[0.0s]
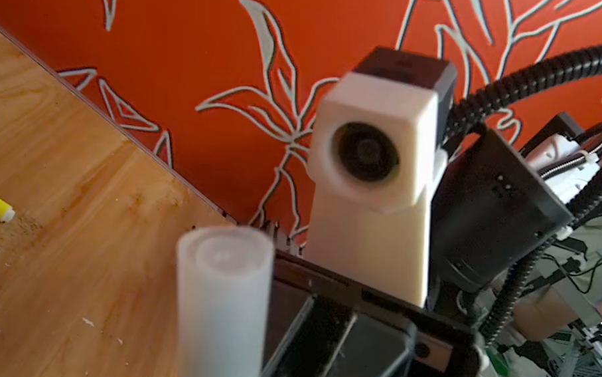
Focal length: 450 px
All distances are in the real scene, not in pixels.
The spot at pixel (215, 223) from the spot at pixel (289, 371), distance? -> 53.1 centimeters
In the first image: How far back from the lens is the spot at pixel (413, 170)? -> 12.8 centimeters
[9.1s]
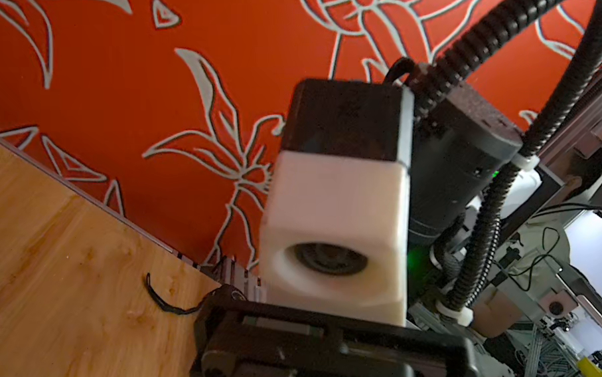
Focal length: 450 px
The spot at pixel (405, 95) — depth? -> 11.1 centimeters
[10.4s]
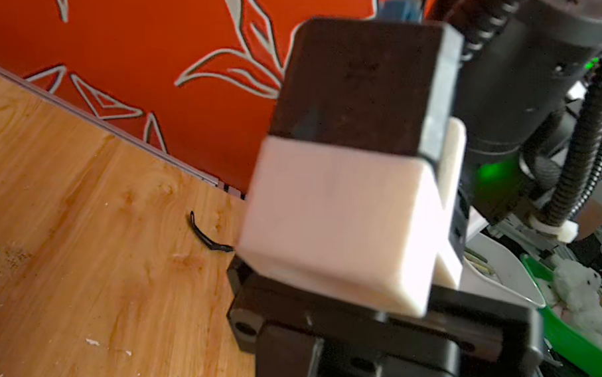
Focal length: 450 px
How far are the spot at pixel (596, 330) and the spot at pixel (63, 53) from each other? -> 138.1 centimeters
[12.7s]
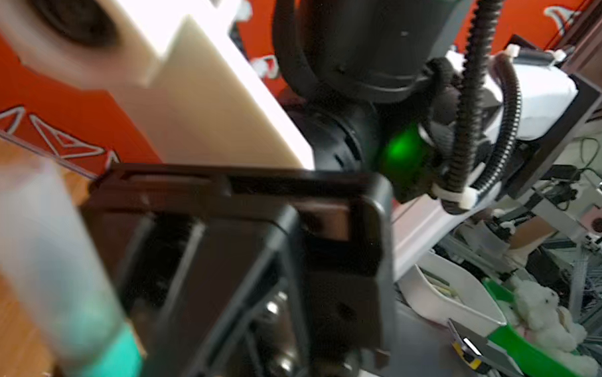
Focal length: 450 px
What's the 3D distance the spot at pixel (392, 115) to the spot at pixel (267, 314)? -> 13.2 centimeters
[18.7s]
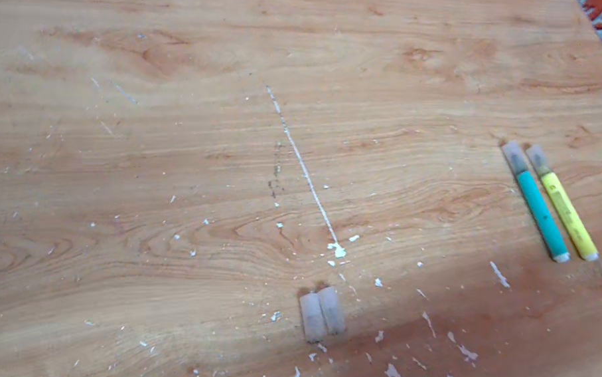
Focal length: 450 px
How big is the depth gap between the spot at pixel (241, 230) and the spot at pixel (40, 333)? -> 8.5 centimeters
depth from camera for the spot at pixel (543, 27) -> 68.0 centimeters
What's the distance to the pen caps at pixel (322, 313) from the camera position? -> 36.1 centimeters
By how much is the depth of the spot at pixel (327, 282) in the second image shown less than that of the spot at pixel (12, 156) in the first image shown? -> 34.2 centimeters
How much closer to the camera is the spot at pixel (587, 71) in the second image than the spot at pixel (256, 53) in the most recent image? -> 29.5 centimeters
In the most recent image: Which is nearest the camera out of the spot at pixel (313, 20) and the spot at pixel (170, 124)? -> The spot at pixel (170, 124)
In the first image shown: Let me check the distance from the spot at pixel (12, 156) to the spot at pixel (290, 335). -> 43.3 centimeters
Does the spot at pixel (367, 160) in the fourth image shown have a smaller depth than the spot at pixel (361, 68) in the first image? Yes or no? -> No
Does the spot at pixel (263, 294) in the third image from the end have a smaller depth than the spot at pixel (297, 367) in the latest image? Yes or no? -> Yes
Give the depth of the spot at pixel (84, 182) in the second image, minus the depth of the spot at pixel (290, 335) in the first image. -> 56.9 centimeters
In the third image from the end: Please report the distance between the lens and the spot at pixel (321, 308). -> 13.6 centimeters
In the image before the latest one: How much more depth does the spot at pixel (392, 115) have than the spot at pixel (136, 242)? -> 10.1 centimeters
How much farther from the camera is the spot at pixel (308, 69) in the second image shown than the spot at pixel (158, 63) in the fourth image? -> 60.0 centimeters
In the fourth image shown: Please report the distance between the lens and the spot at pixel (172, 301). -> 10.2 centimeters
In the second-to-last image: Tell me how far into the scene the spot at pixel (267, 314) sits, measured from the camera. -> 11.3 centimeters
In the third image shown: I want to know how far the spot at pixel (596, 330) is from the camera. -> 121.8 centimeters
